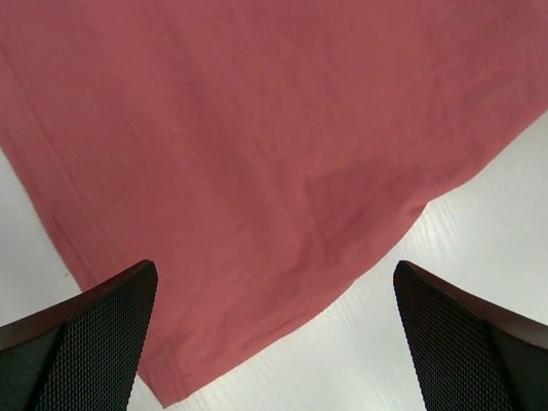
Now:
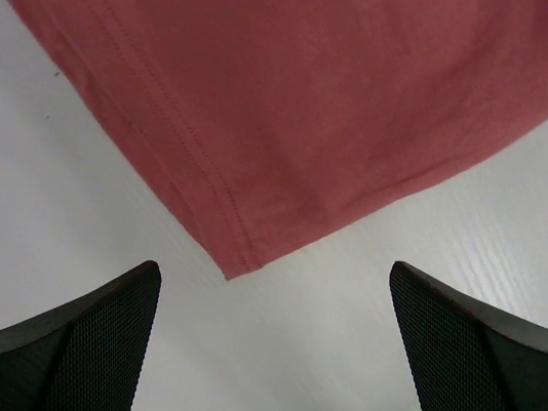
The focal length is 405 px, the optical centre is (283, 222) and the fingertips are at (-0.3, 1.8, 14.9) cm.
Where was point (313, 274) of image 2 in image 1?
[224, 401]
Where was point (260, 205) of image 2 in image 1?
[189, 351]
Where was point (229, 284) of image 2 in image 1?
out of view
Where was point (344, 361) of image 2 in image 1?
out of view
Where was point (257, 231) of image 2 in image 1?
[186, 369]
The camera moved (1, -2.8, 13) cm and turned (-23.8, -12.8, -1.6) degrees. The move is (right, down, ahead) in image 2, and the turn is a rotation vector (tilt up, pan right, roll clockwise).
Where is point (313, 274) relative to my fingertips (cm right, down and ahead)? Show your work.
In image 1: (224, 401)
Lens distortion: small
With the camera's turn undone = (224, 401) rotated by (23.8, 12.8, 1.6) degrees = (315, 221)
Shift in y = 221 - 274 = -53 px
Pixels from centre = 221 - 222 = -1 px
Depth = (focal length * move down - pixels from centre * move ahead) / shift = (405 * (-2.8) - (-1) * 13) / (-53) = (-1134 - (-13)) / (-53) = -1121 / (-53) = 21.2 cm
Right of the camera = (x - centre x) * depth / focal length = (313 - 283) * 21.2 / 405 = 1.6 cm
Down from the camera = (y - centre y) * depth / focal length = (274 - 222) * 21.2 / 405 = 2.7 cm
Offset = (right, down, depth) - fingertips = (1.6, 2.7, 21.2) - (-0.3, 1.8, 14.9) = (1.9, 0.9, 6.3) cm
Between the fingers? no
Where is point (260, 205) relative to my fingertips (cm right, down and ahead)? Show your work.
In image 1: (189, 351)
Lens distortion: small
With the camera's turn undone = (189, 351) rotated by (23.8, 12.8, 1.6) degrees = (283, 176)
Shift in y = 176 - 205 = -29 px
Pixels from centre = 176 - 222 = -46 px
Depth = (focal length * move down - pixels from centre * move ahead) / shift = (405 * (-2.8) - (-46) * 13) / (-29) = (-1134 - (-598)) / (-29) = -536 / (-29) = 18.5 cm
Right of the camera = (x - centre x) * depth / focal length = (260 - 283) * 18.5 / 405 = -1.1 cm
Down from the camera = (y - centre y) * depth / focal length = (205 - 222) * 18.5 / 405 = -0.8 cm
Offset = (right, down, depth) - fingertips = (-1.1, -0.8, 18.5) - (-0.3, 1.8, 14.9) = (-0.8, -2.6, 3.6) cm
Between the fingers? no
